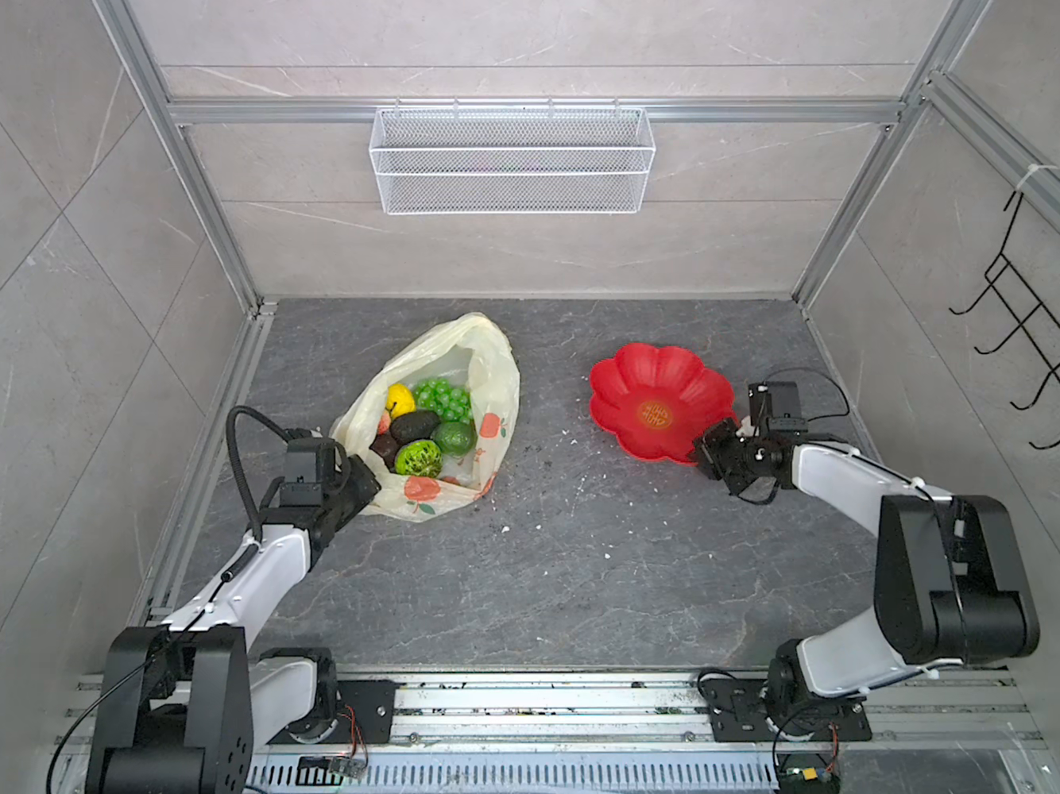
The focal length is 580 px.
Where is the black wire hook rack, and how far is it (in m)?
(1052, 351), 0.724 m
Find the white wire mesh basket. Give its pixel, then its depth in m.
(434, 159), 0.918 m
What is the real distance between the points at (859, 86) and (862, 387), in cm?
54.1
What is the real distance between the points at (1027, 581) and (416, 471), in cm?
71.8
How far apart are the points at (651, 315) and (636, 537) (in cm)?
48.5
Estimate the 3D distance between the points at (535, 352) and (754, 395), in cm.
45.3
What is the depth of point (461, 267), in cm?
121.0
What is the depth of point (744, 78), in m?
0.912
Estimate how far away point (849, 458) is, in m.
0.609
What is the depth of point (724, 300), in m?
1.240
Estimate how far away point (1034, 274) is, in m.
0.749
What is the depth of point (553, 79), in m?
0.909
